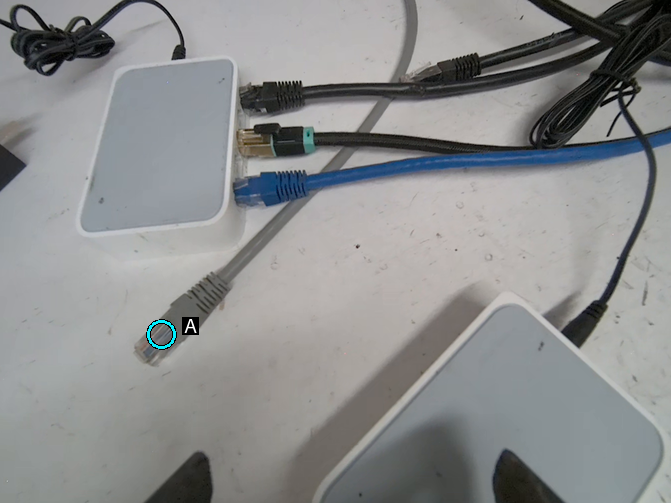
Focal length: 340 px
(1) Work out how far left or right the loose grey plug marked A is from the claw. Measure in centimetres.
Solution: 7.9 cm to the left
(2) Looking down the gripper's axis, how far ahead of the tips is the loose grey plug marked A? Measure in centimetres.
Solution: 5.8 cm
